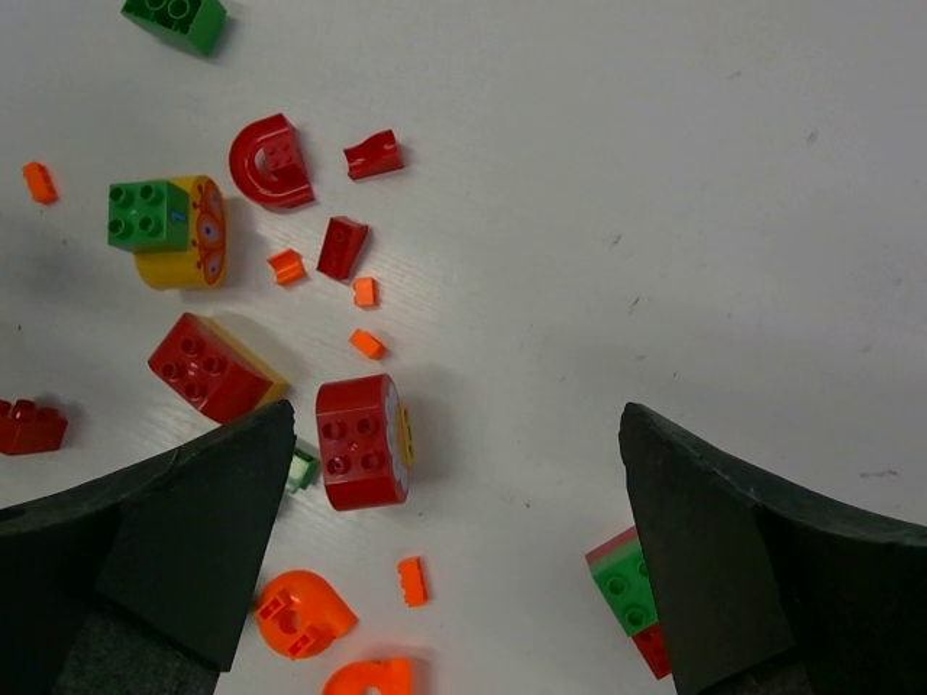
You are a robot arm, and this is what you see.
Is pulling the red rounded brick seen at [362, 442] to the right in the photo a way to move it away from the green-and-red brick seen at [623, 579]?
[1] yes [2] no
[2]
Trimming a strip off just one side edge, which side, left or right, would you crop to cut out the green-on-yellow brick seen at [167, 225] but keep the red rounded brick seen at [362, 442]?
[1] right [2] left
[2]
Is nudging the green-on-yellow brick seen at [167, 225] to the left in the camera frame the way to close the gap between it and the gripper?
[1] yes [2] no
[2]
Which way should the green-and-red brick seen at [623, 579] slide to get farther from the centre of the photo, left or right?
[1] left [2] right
[2]
